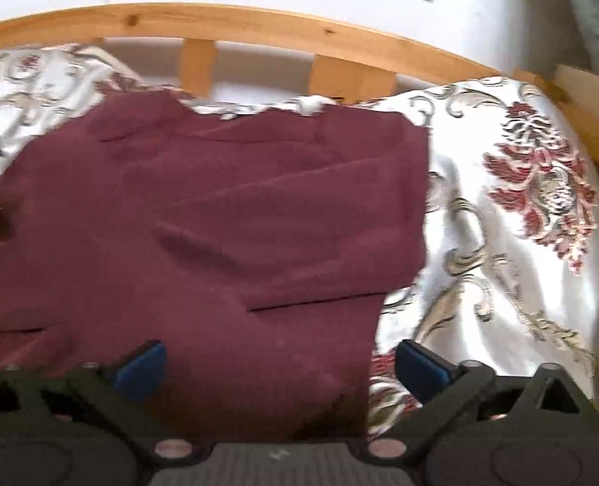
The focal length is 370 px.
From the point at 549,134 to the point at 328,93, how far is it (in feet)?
0.973

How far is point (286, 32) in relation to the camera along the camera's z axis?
436mm

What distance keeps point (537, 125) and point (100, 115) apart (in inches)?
19.70

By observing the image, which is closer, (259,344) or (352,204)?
(259,344)

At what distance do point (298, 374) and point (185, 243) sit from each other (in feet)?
0.405

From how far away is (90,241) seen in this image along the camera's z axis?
0.233 metres

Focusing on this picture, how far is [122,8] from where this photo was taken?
410 mm

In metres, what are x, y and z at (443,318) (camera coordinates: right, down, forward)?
(0.098, 0.050, 0.231)

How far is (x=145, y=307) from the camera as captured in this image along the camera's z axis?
0.668ft

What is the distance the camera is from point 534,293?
23.5cm

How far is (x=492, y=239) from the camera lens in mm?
259

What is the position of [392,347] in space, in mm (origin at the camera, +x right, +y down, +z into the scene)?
(61, 68, 225)

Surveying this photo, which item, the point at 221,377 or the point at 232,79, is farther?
the point at 232,79

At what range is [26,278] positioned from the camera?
202 millimetres

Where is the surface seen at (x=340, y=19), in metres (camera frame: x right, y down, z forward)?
(0.065, -0.338, 0.477)

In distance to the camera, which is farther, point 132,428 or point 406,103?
point 406,103

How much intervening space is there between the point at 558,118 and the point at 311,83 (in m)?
0.329

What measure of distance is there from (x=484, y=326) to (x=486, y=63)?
1.595ft

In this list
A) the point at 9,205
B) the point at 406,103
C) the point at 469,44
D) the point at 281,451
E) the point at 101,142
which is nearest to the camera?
the point at 281,451

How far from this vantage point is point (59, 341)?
177 mm

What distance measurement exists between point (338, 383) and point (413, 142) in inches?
9.32

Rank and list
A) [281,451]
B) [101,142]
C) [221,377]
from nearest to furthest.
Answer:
1. [281,451]
2. [221,377]
3. [101,142]

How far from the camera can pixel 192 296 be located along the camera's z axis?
0.713 ft
